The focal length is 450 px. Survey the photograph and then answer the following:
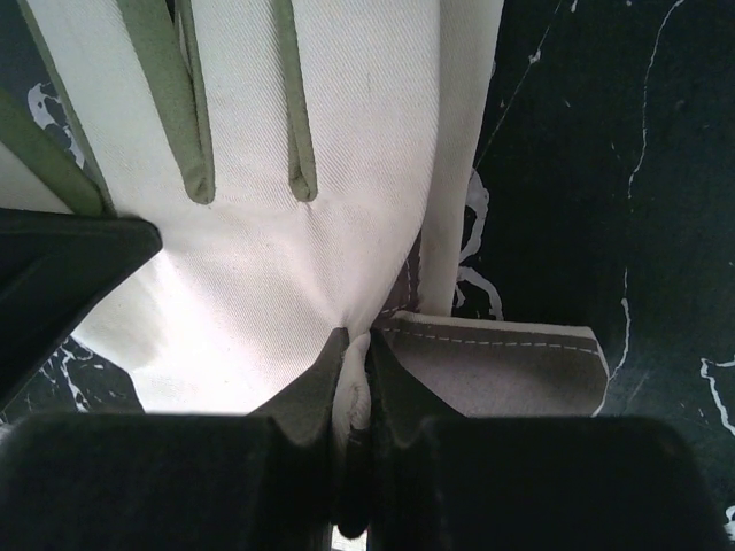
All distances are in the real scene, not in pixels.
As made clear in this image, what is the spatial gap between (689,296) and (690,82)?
62 millimetres

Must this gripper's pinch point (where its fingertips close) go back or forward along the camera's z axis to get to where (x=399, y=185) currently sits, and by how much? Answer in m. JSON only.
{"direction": "back", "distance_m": 0.026}

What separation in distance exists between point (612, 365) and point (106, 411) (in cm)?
25.6

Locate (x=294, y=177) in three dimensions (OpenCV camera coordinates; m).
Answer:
(-0.021, -0.029, 0.128)

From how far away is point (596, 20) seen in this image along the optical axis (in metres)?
0.120

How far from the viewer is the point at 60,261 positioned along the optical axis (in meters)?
0.126

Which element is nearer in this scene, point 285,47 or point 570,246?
point 285,47

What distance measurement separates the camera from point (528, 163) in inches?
5.45

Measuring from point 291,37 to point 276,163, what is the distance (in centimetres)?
3.3

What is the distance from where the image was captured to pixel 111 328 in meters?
0.168

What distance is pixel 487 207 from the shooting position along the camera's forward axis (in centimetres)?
14.7

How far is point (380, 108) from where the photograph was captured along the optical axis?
11.4 cm

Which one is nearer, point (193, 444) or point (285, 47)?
point (193, 444)

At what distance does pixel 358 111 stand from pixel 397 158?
0.051 feet

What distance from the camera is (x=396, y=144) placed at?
118 mm

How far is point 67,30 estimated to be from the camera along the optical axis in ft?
0.369

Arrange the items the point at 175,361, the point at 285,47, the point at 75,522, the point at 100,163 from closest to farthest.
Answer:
the point at 75,522 < the point at 285,47 < the point at 100,163 < the point at 175,361

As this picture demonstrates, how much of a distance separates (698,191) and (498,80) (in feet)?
0.214

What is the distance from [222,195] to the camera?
136mm

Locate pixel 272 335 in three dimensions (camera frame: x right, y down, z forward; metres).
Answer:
(-0.033, 0.019, 0.155)

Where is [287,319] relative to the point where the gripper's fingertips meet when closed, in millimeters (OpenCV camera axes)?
(-25, -6, 3)

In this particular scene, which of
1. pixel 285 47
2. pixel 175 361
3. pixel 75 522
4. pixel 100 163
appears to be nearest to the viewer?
pixel 75 522

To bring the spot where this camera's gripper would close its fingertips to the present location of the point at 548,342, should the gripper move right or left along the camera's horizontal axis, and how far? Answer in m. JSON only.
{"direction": "right", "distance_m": 0.060}

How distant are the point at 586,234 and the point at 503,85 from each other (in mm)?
53

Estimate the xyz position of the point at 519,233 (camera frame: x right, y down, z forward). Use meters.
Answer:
(0.049, -0.015, 0.147)

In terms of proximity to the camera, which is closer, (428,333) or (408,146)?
(408,146)

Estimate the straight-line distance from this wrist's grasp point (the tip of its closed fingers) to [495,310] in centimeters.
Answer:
4.9
